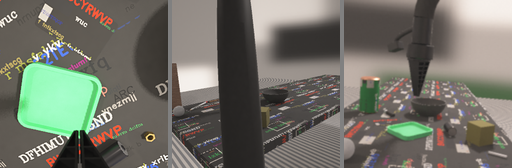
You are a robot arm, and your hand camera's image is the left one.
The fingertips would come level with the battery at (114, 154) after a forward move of 7 centimetres.
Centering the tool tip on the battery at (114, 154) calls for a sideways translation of 5 centimetres to the right.
